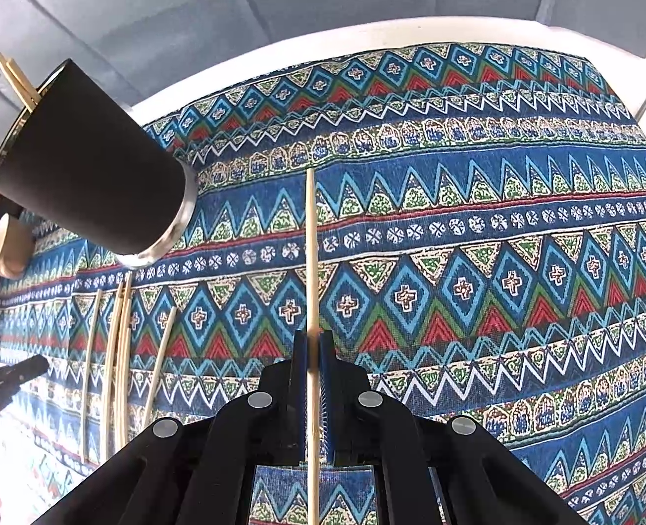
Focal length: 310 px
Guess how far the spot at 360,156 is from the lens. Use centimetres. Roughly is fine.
About 22 centimetres.
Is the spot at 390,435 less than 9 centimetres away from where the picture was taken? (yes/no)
Yes.
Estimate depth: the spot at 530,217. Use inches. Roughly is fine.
About 7 inches.
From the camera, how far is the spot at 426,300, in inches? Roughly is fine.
About 7 inches.
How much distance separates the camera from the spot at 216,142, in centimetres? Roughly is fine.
About 26 centimetres.
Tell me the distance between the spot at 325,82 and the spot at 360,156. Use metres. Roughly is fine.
About 0.10 metres.
